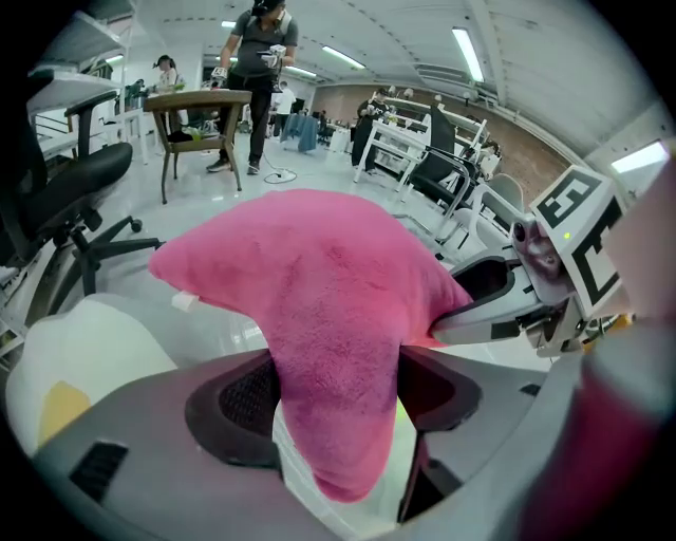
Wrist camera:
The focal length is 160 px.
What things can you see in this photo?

There is a pink plush object, gripper jaws, a black-and-white marker, several chairs, white tables, ceiling lights and a few people.

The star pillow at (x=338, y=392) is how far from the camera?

roughly 2.5 in

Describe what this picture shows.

A wide-angle view from a gripper shows its jaws holding a soft pink plush object, with another gripper holding it on the right, in a bright indoor workspace with chairs, tables and people in the background.

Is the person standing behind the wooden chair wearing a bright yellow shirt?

No, that person is wearing a dark gray shirt.

